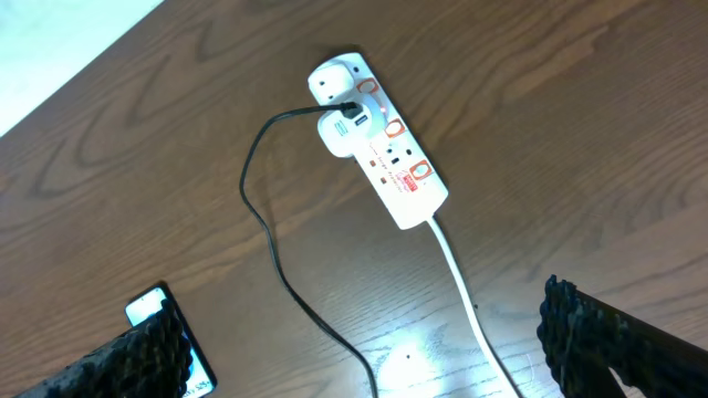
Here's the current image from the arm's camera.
[request] Which one is farther, camera-wise: the spot at <410, 38> or the spot at <105, 378>?
Options: the spot at <410, 38> | the spot at <105, 378>
[reply] the spot at <410, 38>
[request] Which of the spot at <483, 32> and the spot at <205, 302> is the camera farther from?
Options: the spot at <205, 302> | the spot at <483, 32>
[reply] the spot at <205, 302>
[request] Guess how far the spot at <371, 191> is from the lens.
Options: 30 inches | 17 inches
[reply] 17 inches
[request] Say whether the spot at <646, 286> is located less than 24 inches from the camera that shot this.
Options: No | Yes
[reply] Yes
[request] Does the spot at <415, 369> lie beyond 40 inches of the camera?
Options: Yes | No
[reply] No
[request] What's the length of the vector from the spot at <410, 38> to the spot at <415, 369>?
Options: 10 inches | 7 inches | 15 inches
[reply] 15 inches
